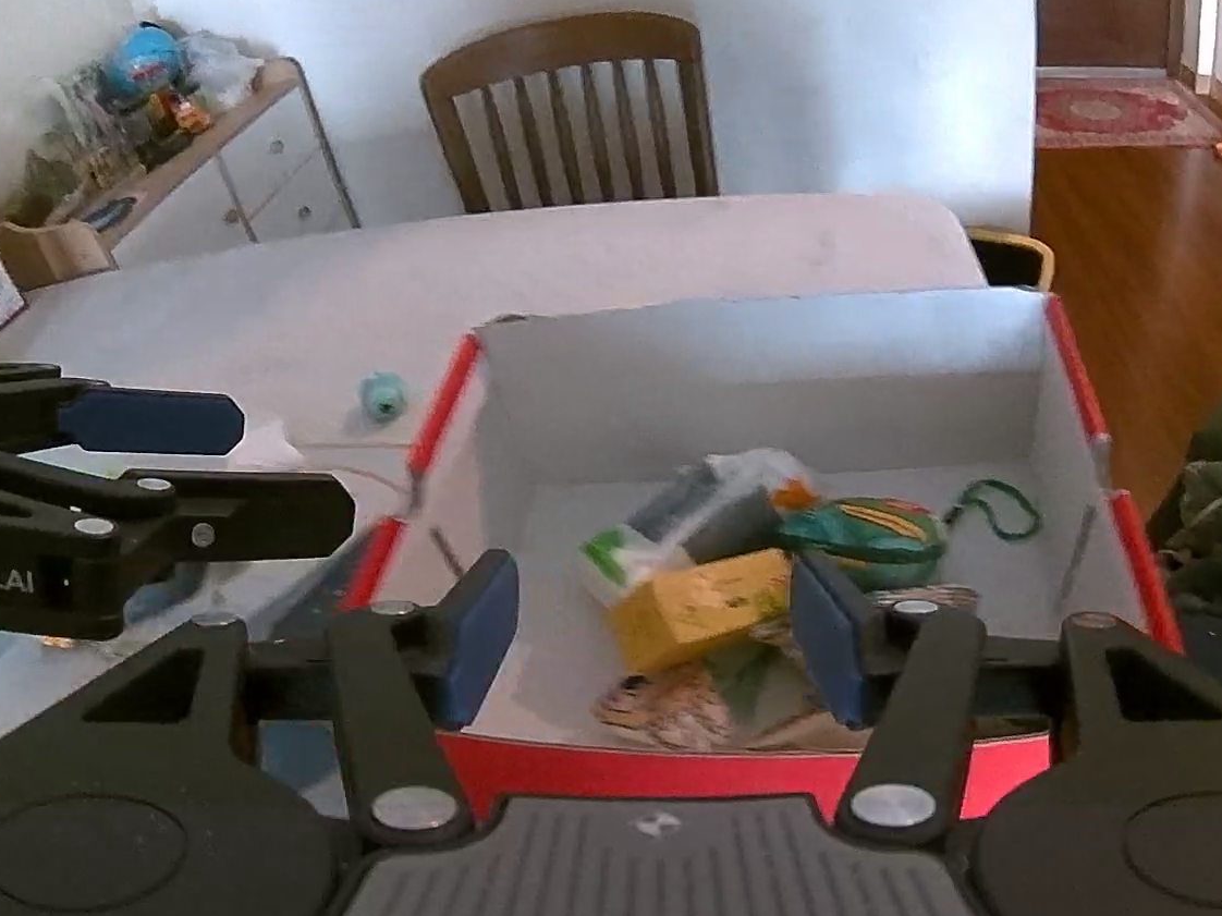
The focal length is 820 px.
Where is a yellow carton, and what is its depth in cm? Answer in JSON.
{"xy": [701, 607], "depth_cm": 31.2}
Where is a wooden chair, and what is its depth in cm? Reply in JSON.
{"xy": [572, 114], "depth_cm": 127.6}
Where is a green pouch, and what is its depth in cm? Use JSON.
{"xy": [869, 530], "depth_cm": 32.1}
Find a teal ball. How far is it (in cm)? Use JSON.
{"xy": [382, 398], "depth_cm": 51.9}
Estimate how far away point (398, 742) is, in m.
0.065
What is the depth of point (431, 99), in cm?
120.8
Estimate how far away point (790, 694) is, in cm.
31.8
